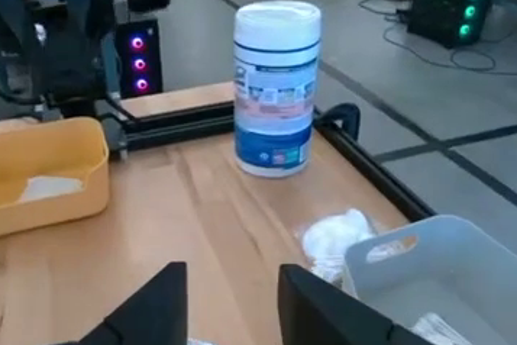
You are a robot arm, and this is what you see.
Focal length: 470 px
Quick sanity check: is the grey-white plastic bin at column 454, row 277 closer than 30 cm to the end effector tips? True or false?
false
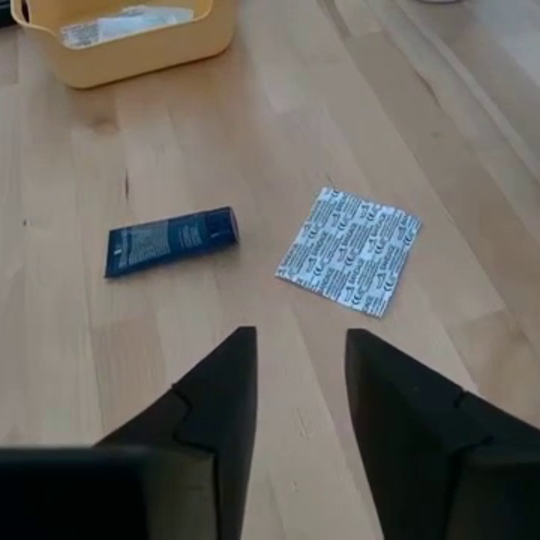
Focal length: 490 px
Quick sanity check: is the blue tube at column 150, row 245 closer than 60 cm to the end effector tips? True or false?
true
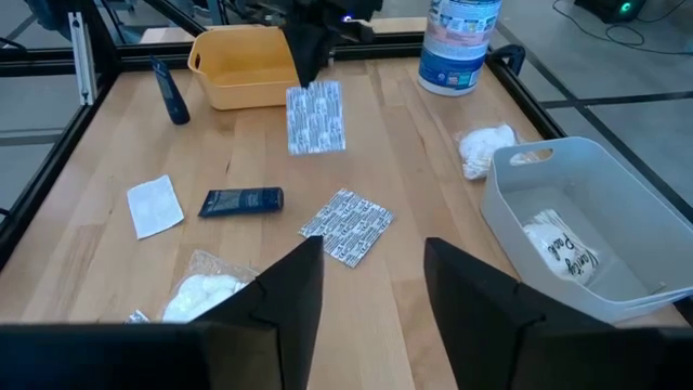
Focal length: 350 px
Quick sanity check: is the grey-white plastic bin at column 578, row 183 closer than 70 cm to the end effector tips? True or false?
true
